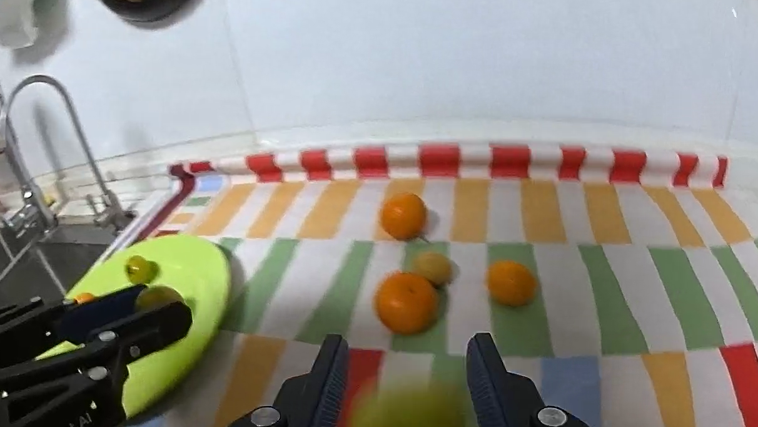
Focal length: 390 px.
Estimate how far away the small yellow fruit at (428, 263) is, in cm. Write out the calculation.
Physical size ≈ 3.1 cm
Edges: (415, 255), (451, 278)
Apparent size = √((451 - 415)² + (278 - 255)²) = 43 px
Distance = focal length · physical size / apparent size = 390 · 3.1 / 43 = 28.1 cm
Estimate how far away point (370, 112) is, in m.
0.41
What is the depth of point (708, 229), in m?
0.30
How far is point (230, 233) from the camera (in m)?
0.37
